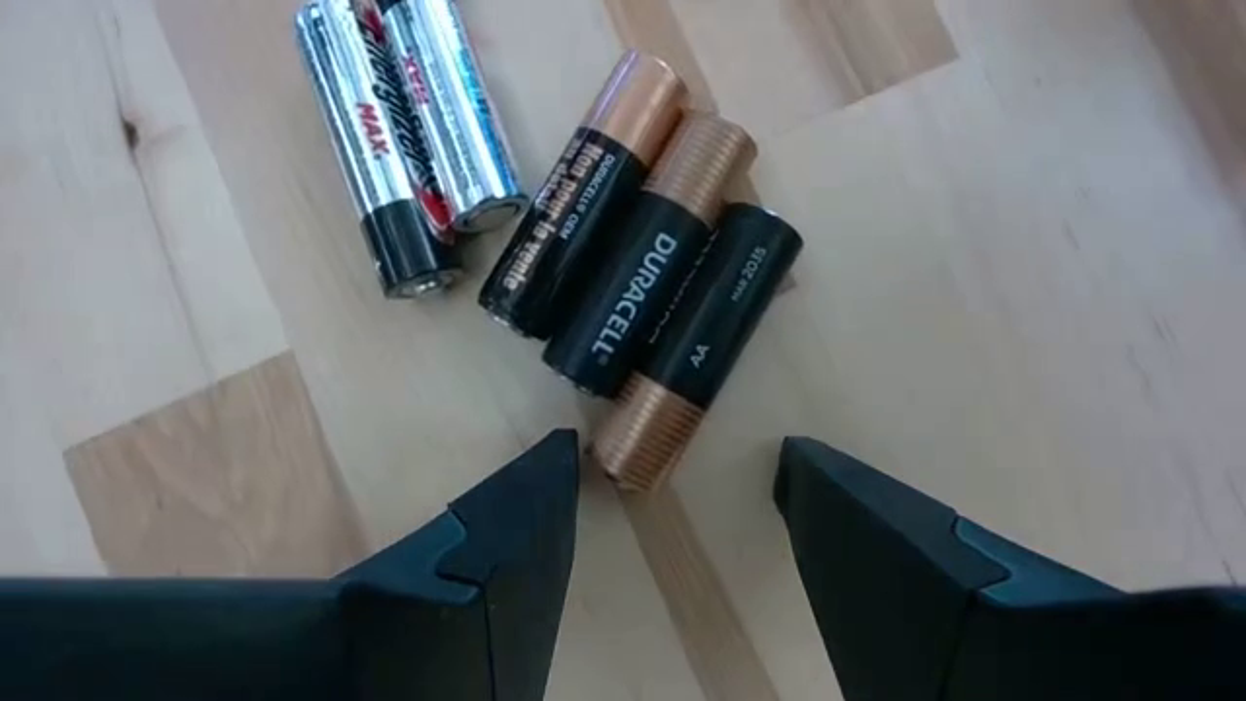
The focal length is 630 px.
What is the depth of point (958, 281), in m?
0.11
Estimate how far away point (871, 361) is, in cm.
11.0
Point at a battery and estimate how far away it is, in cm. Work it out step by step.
Location: (431, 45)
Edges: (422, 119), (488, 96)
Apparent size = sqrt((488 - 422)^2 + (119 - 96)^2) = 70 px
Actual size ≈ 1.1 cm
Depth = focal length * actual size / apparent size = 630 * 1.1 / 70 = 9.9 cm
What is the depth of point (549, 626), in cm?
8.5
